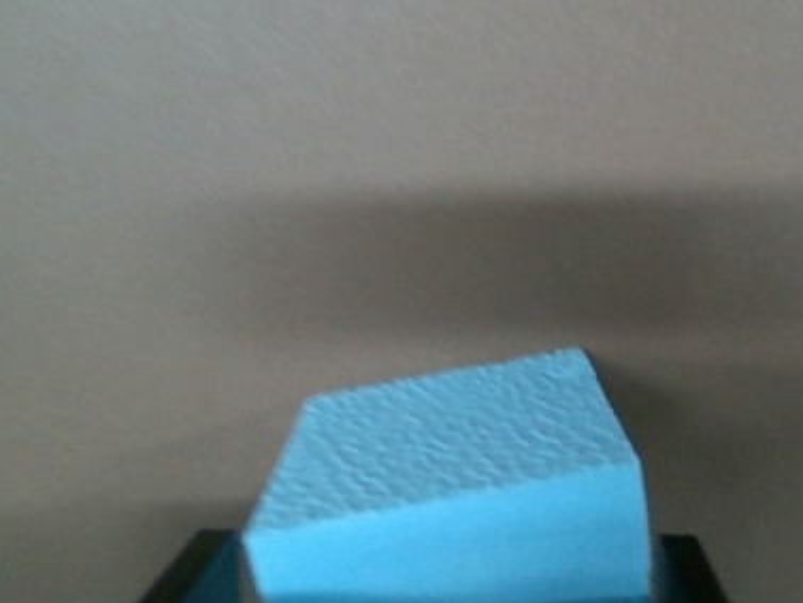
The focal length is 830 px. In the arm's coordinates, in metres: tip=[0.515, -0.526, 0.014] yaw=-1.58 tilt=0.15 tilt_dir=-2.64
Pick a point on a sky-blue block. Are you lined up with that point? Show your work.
Sky-blue block: pixel (448, 531)
Spot straight below the gripper: (449, 560)
Error right in the picture ≈ 0.001 m
Error up in the picture ≈ 0.025 m
Picture right, in the arm's axes = (cos(yaw), sin(yaw)) = (cos(-1.58), sin(-1.58)) = (-0.009, -1.000)
Picture up, in the arm's axes = (-sin(yaw), cos(yaw)) = (1.000, -0.009)
Move = error right * picture right + error up * picture up = 0.001 * (-0.009, -1.000) + 0.025 * (1.000, -0.009) = (0.025, -0.001) m
Target = tip + move = (0.515, -0.526) + (0.025, -0.001) = (0.540, -0.527) m
Distance to move = sqrt(0.025^2 + (-0.001)^2) = 0.025 m
Lined up (within 0.02 m)? 0.025 >= 0.02, so no
